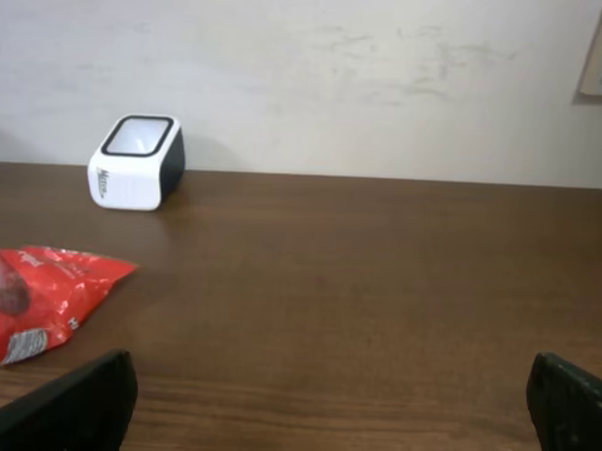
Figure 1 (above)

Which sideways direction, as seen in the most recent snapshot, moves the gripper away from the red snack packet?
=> right
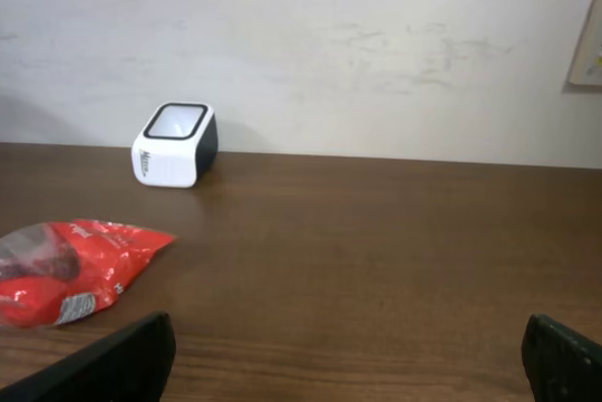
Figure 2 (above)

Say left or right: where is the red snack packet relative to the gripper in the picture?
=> left
